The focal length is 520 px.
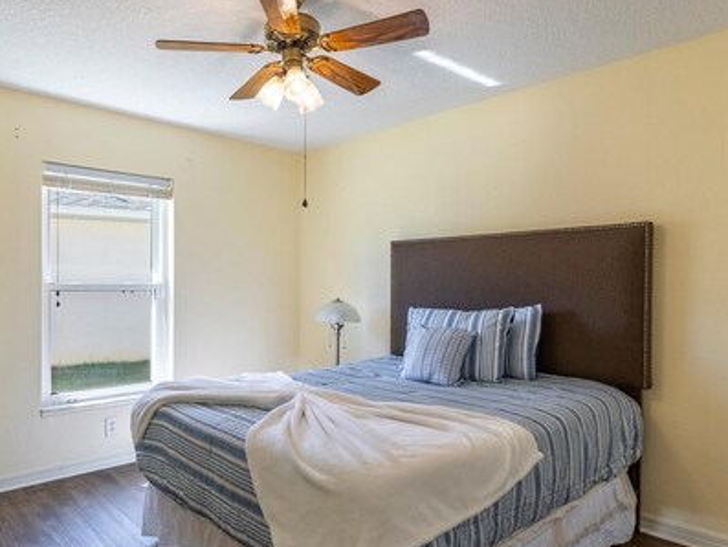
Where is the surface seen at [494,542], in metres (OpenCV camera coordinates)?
(0.40, 0.86, 1.72)

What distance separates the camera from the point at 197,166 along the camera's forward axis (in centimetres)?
383

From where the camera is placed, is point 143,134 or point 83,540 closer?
point 83,540

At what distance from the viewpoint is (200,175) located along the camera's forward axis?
3.86 m

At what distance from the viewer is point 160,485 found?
2065mm

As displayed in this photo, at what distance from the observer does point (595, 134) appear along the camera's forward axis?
120 inches

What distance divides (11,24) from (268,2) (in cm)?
134

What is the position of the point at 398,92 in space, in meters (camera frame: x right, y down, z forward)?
(0.18, -1.08, 3.26)

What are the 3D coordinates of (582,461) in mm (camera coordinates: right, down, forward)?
(855, 759, 2220)

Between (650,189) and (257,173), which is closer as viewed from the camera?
(650,189)

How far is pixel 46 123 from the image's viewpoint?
304cm

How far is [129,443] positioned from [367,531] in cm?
267

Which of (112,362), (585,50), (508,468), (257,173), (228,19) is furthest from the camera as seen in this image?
(257,173)

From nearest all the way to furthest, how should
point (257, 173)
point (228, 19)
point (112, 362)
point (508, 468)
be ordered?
point (508, 468) < point (228, 19) < point (112, 362) < point (257, 173)

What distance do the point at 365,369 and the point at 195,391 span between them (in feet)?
3.97

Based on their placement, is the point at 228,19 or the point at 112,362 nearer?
the point at 228,19

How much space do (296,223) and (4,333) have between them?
246 cm

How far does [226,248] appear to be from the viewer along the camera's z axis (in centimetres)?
402

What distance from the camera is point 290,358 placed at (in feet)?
14.8

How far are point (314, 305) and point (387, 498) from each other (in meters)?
3.19

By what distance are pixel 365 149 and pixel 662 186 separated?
2030 millimetres

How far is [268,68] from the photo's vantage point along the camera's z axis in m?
2.16

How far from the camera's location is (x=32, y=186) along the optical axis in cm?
298
